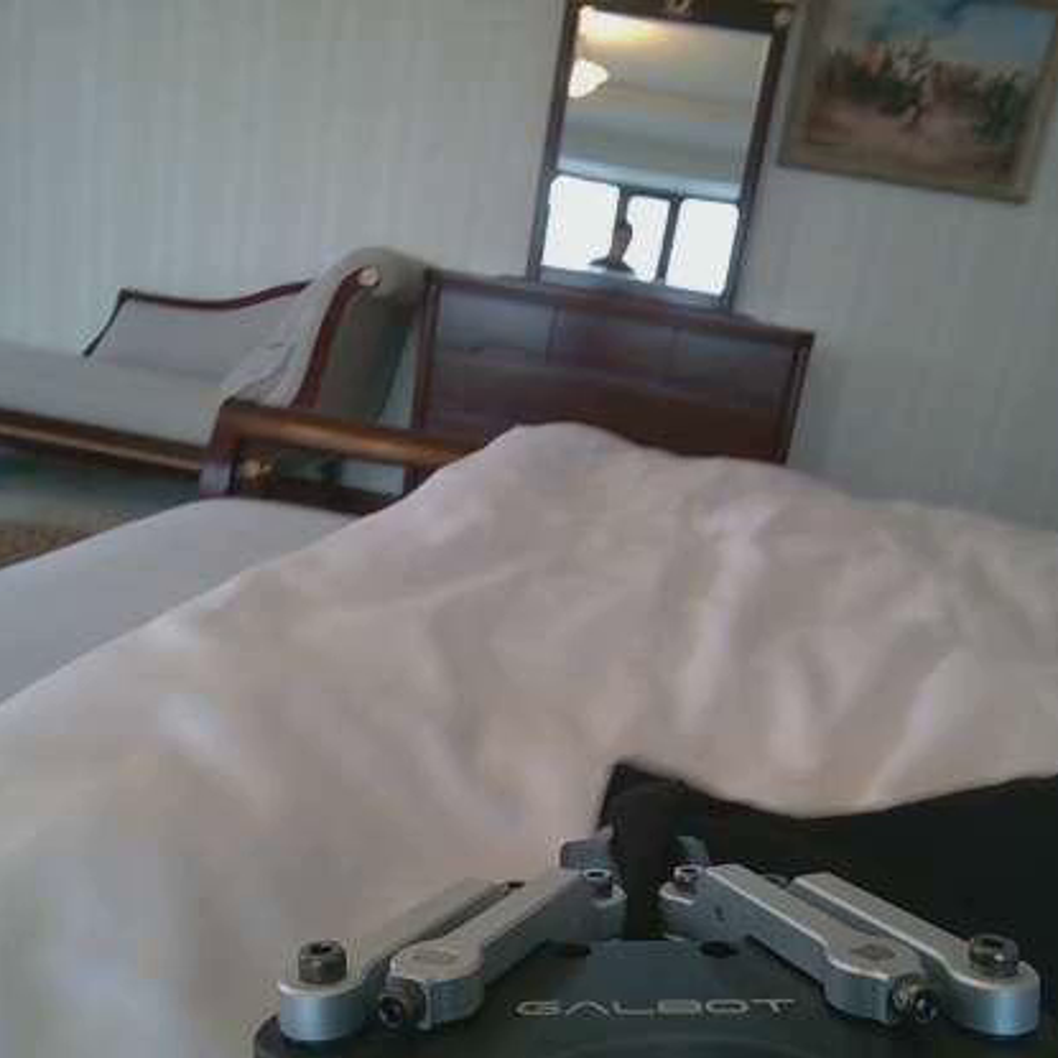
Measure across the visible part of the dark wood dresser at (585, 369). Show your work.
Real size ~ 115.0 cm
Edges: (419, 353), (799, 390)
Apparent size = sqrt((799 - 419)**2 + (390 - 353)**2) = 382 px
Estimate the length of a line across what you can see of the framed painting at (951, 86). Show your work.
Real size ~ 78.6 cm
Edges: (802, 63), (1052, 102)
Apparent size = sqrt((1052 - 802)**2 + (102 - 63)**2) = 253 px
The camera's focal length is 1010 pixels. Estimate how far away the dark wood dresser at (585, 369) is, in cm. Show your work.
Distance = focal length * real size / apparent size = 1010 * 115.0 / 382 = 304.1 cm
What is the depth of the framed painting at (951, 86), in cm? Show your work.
Distance = focal length * real size / apparent size = 1010 * 78.6 / 253 = 313.8 cm
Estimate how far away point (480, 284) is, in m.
2.983
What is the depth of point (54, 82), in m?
3.387
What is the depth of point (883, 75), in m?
3.137
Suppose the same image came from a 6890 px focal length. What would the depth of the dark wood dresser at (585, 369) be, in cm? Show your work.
Distance = focal length * real size / apparent size = 6890 * 115.0 / 382 = 2074.2 cm
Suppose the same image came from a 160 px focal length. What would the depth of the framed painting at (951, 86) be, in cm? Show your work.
Distance = focal length * real size / apparent size = 160 * 78.6 / 253 = 49.7 cm
